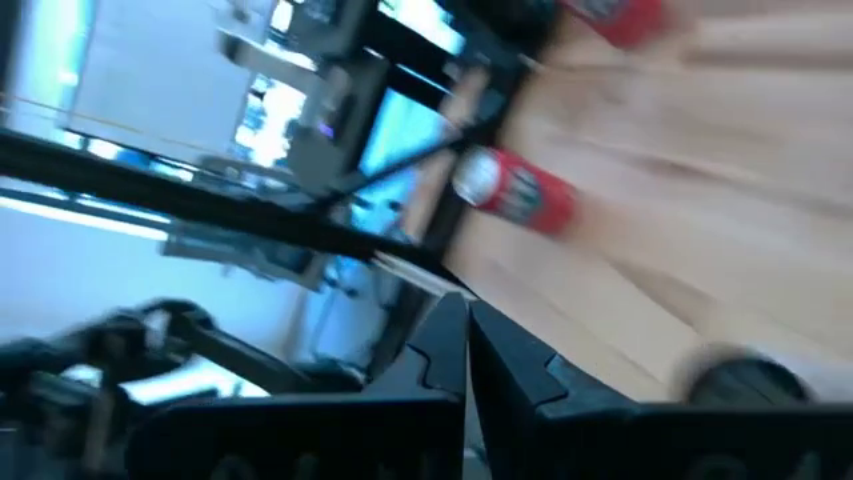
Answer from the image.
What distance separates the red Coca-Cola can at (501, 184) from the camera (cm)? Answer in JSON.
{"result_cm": 41.4}

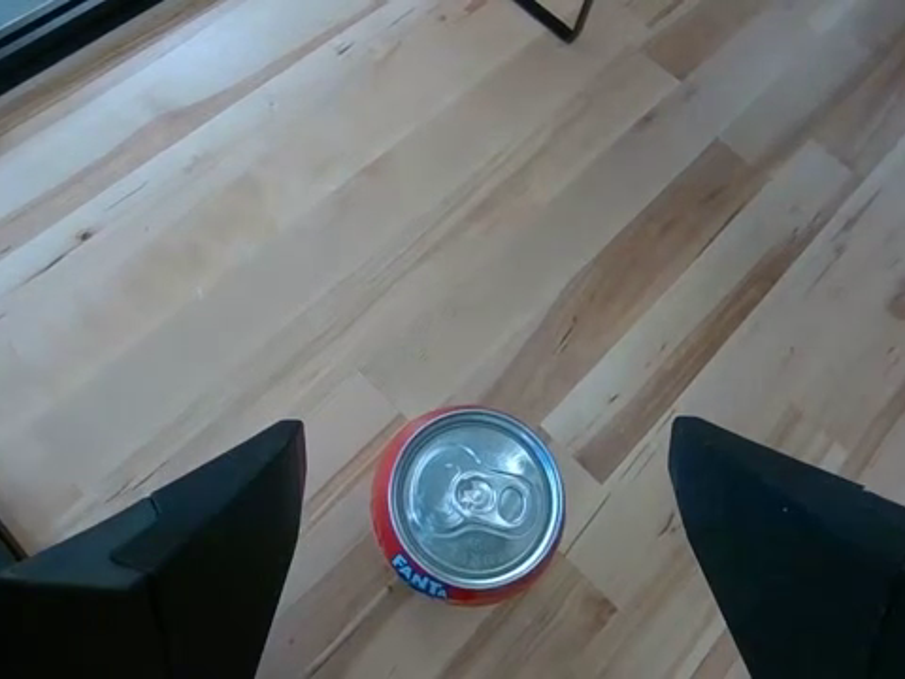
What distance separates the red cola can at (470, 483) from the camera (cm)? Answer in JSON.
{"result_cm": 18.8}

